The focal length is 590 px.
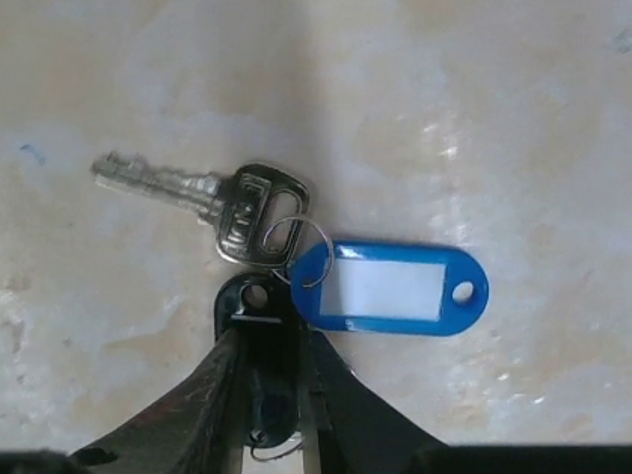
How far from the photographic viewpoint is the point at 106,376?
155mm

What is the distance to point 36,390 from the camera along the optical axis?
0.514ft

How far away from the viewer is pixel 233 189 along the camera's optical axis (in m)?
0.143

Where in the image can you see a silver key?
[246, 207]

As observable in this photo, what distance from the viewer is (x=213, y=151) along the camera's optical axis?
0.465 ft

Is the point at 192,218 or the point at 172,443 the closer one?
the point at 172,443

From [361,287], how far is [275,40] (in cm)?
6.2

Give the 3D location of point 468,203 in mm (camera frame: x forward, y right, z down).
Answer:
(144, 37, -8)

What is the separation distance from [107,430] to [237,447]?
0.183 ft

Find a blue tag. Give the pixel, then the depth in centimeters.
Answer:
(395, 289), 14.6 centimeters

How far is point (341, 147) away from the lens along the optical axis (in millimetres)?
141

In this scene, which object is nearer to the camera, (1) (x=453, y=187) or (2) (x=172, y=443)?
(2) (x=172, y=443)

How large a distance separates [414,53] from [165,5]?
5.7 centimetres

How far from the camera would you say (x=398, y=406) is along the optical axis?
0.516 feet

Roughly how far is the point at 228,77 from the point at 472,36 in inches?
2.21

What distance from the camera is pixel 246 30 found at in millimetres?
135

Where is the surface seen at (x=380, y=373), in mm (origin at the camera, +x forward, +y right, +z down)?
(155, 17, 36)

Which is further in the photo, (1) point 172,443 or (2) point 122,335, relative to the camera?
(2) point 122,335

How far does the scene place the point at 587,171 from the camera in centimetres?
14.3

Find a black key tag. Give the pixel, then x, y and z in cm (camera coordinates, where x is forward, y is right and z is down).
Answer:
(258, 301), at (14.8, -1.4, 1.6)
